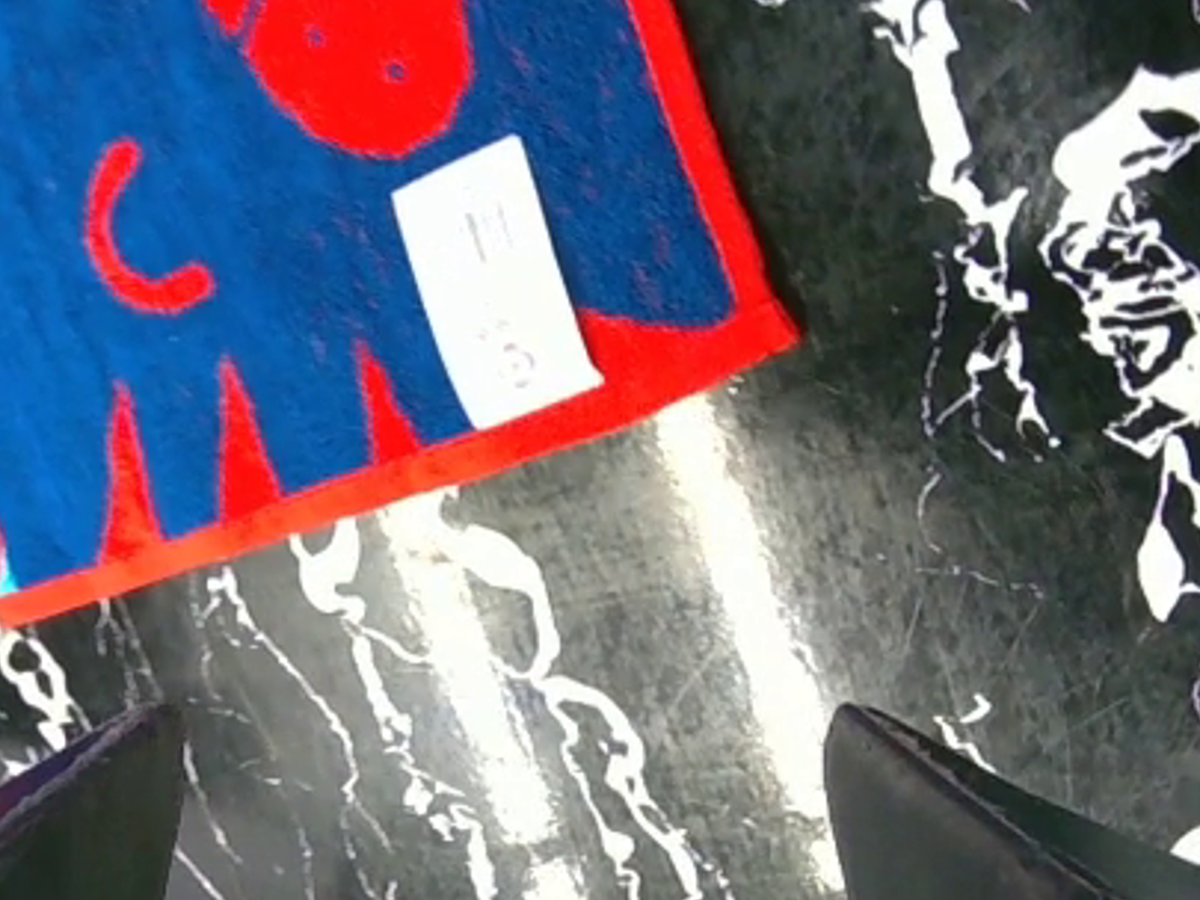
What's the end-to-end length of the white label at [475, 229]?
a: 0.014 meters
b: 0.027 meters
c: 0.050 meters
c

what depth is the white label at [475, 229] at
a: 0.227 meters
b: 0.341 meters
a

